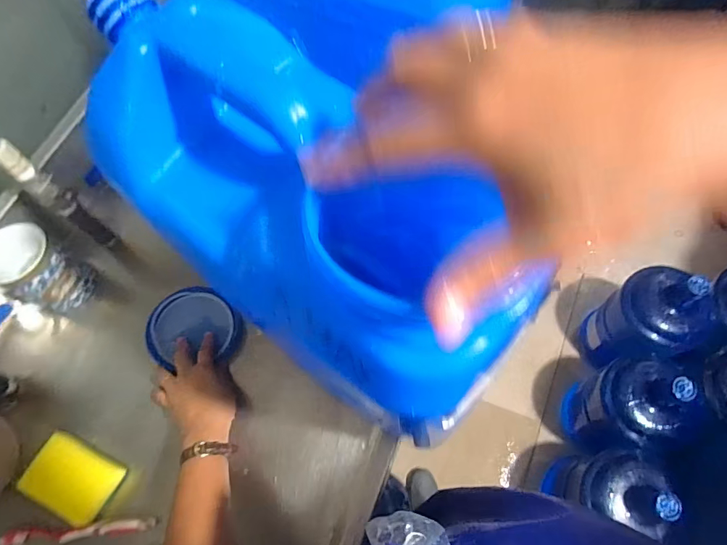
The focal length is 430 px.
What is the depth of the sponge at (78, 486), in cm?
53.1
